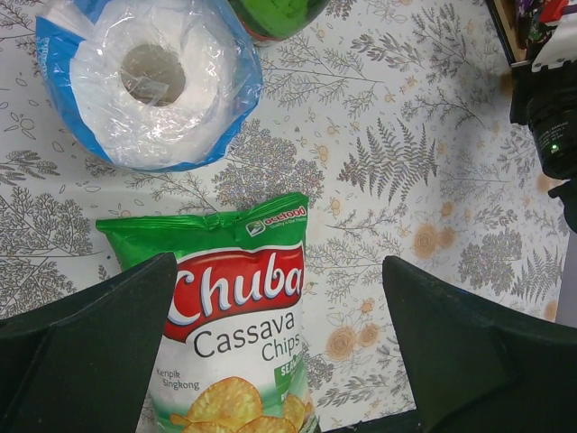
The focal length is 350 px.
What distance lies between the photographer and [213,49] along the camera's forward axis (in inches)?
7.33

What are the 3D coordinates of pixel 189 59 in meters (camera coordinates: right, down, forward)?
(-0.049, -0.086, 0.187)

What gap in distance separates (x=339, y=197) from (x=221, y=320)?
199 mm

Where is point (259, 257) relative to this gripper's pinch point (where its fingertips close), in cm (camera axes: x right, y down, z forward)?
(-1.6, 1.1, 12.6)

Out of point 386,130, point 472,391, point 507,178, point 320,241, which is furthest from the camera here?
point 507,178

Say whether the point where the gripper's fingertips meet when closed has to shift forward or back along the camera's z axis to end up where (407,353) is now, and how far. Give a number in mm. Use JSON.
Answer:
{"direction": "back", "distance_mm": 28}

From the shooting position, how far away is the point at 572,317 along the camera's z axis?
0.664 m

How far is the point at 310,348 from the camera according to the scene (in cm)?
39.5

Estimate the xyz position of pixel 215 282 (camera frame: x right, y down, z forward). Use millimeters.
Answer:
(-47, 45, 255)

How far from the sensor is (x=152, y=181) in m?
0.300

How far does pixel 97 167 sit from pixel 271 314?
18.1 cm

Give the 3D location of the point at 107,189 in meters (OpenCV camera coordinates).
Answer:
(-0.141, -0.024, 0.285)

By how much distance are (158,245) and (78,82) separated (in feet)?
0.403

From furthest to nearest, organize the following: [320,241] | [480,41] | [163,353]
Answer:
[480,41] → [320,241] → [163,353]

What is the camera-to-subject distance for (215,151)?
19.5cm

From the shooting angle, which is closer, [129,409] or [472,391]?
[472,391]

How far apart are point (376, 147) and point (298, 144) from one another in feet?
0.335

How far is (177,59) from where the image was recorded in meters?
0.188

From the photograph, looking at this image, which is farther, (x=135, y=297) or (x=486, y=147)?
(x=486, y=147)

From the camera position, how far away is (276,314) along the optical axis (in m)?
0.278

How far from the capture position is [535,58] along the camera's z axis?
0.376 meters

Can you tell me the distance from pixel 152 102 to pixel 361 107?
0.265 m

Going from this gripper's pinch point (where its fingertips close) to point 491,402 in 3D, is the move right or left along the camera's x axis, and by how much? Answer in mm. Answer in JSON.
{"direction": "right", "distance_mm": 46}

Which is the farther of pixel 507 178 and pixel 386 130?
pixel 507 178

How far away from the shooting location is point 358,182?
0.399 m

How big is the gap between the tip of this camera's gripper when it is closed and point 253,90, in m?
0.107

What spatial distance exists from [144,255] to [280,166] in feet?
0.536
